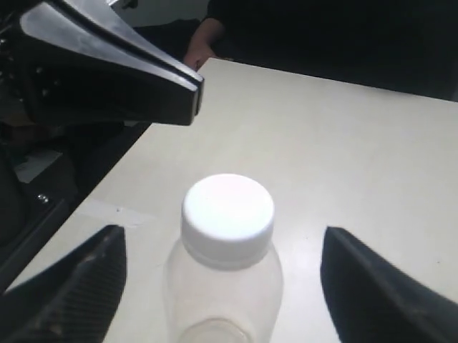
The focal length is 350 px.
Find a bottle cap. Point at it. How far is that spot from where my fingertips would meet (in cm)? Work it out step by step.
Where the fingertips would meet: pixel (226, 250), depth ≈ 12.0 cm
Bottle cap: pixel (227, 209), depth ≈ 14.4 cm
Forward = object depth - fingertip depth = 14.4 - 12.0 = 2.4 cm
Right of the fingertips ≈ 0.0 cm
Down from the fingertips ≈ -1.1 cm
Distance = √(forward² + right² + down²) = √(2.4² + 0.0² + (-1.1)²) = 2.6 cm
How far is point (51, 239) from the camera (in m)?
0.322
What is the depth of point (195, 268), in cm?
15.0
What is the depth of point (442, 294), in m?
0.293
